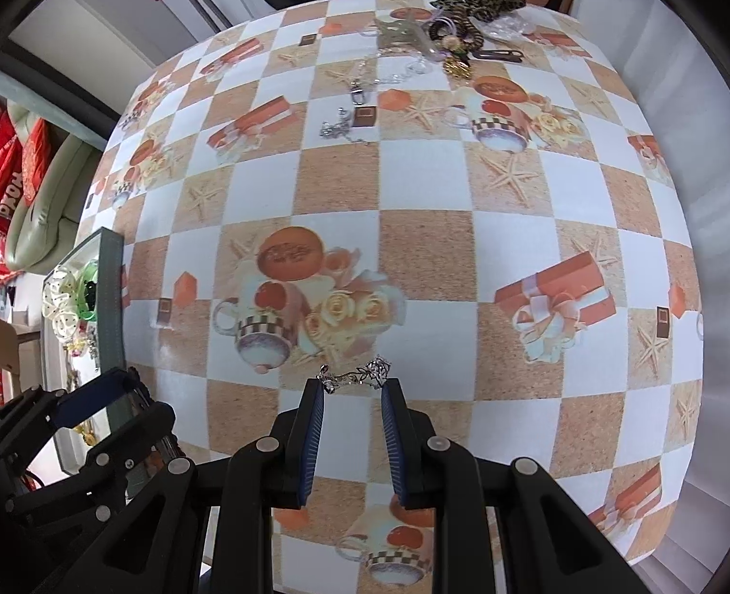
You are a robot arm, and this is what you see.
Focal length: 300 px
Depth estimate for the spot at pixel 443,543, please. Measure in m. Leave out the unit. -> 0.040
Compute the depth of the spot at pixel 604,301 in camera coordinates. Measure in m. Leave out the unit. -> 0.170
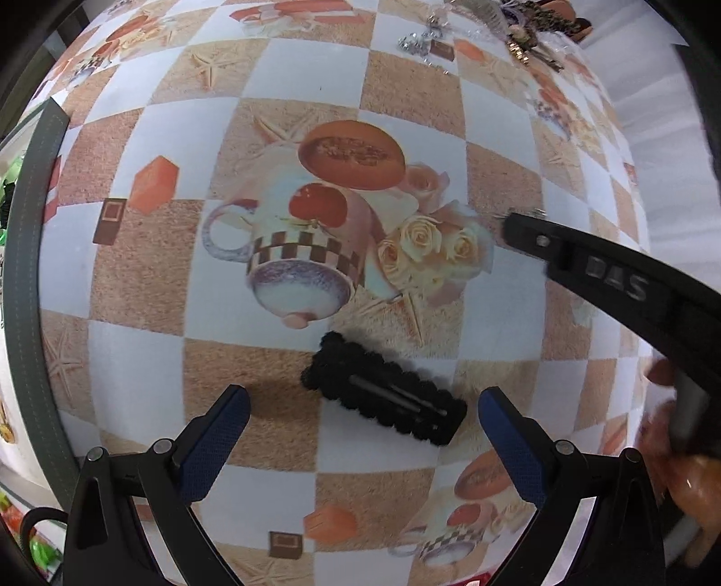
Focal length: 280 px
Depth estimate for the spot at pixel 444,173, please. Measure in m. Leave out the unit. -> 0.137
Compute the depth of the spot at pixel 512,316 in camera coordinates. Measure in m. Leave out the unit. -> 0.147
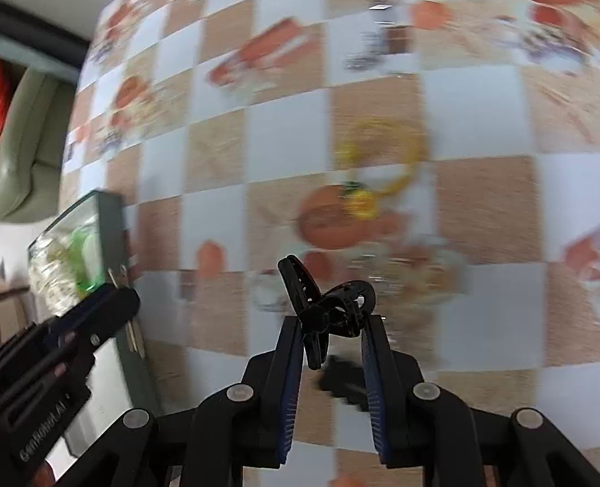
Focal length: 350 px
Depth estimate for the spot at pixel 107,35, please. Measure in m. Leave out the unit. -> 0.389
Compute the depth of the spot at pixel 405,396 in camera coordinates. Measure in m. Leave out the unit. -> 0.071
